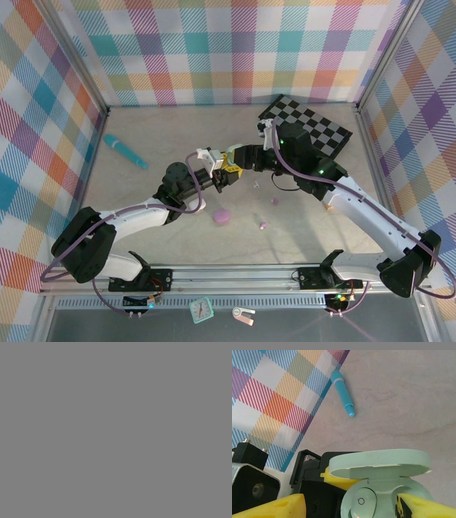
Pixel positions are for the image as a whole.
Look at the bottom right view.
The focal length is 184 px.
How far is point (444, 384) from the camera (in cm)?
42.4
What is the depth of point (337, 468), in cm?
10.2
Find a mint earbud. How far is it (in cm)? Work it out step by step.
Location: (358, 514)
Opposite edges: (351, 503), (375, 508)
Apparent span = √((375 - 351)² + (508 - 503)²) = 25 px
Physical span ≈ 1.6 cm
Depth = focal length × physical span / apparent span = 184 × 1.6 / 25 = 11.8 cm
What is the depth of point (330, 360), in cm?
78.2
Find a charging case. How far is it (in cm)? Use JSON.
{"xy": [387, 463], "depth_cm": 9.2}
